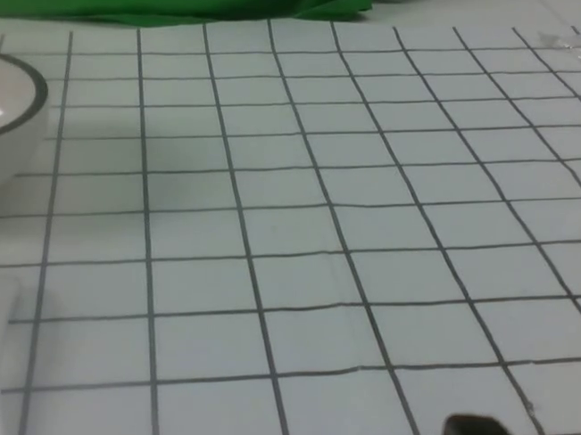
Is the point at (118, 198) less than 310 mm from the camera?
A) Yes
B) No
B
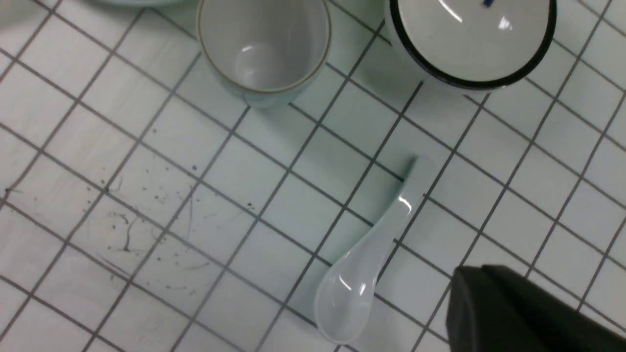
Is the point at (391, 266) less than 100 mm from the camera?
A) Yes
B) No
B
